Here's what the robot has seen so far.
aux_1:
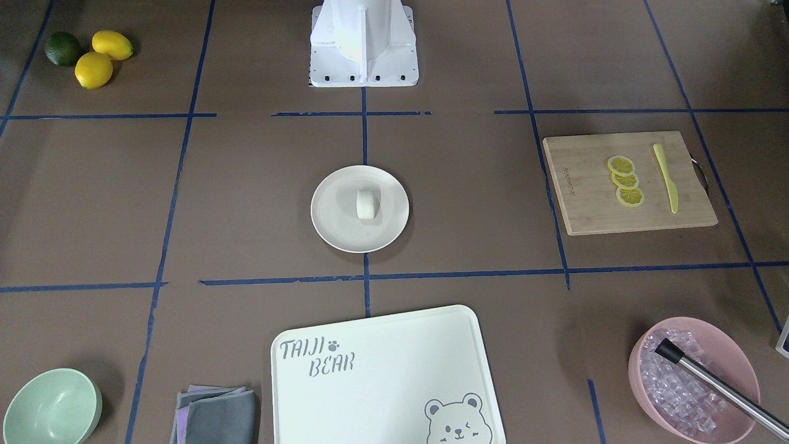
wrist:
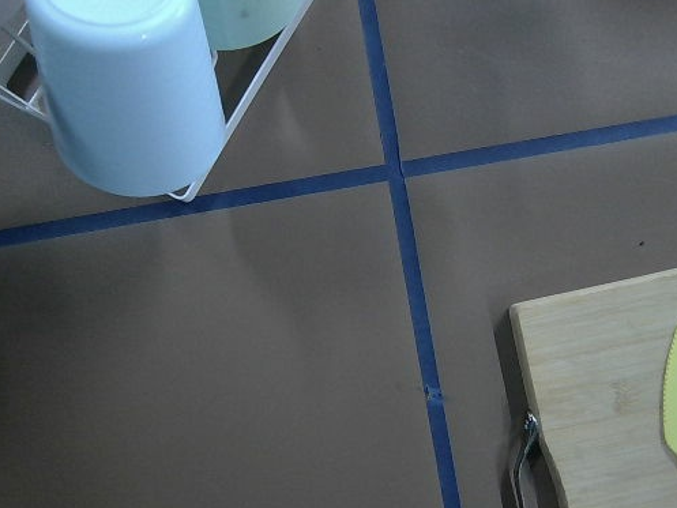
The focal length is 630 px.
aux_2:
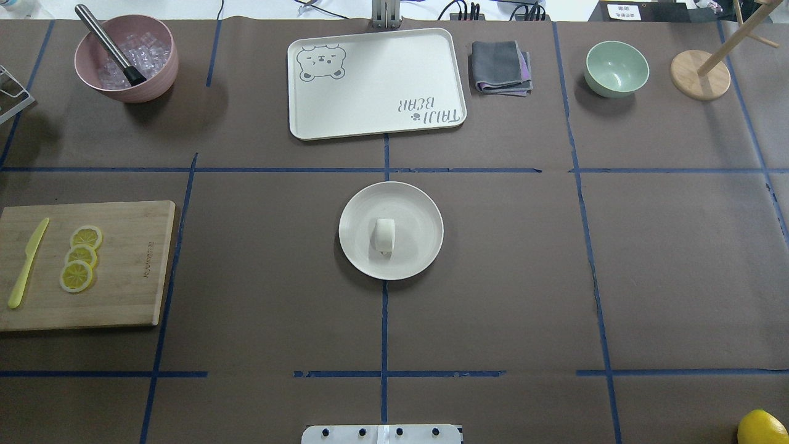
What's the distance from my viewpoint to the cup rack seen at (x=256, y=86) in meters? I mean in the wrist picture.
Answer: 0.373
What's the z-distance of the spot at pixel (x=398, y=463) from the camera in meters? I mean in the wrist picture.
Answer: 0.361
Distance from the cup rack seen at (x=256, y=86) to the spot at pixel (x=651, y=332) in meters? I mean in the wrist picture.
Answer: 0.265
